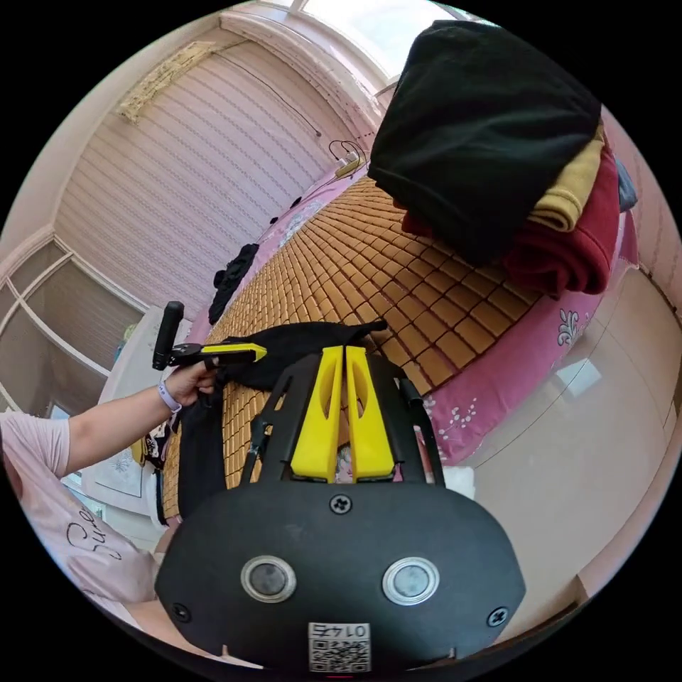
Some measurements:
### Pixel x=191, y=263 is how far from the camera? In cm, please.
167.7cm

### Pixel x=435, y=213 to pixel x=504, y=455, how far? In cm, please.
73.5cm

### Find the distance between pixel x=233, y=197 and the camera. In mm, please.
1434mm

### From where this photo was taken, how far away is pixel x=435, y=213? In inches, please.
5.3in

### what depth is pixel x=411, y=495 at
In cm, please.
4.5cm

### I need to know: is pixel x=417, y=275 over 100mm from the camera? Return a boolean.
True

